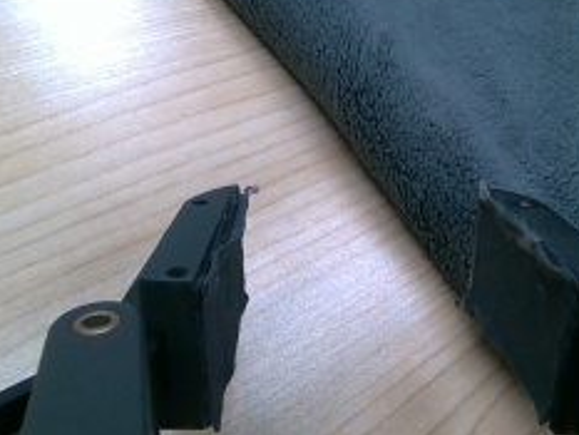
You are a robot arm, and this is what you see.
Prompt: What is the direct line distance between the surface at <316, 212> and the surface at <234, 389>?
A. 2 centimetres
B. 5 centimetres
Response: B. 5 centimetres

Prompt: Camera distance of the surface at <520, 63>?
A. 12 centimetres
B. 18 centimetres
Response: B. 18 centimetres

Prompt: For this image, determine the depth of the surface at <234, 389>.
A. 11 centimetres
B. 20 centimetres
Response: A. 11 centimetres

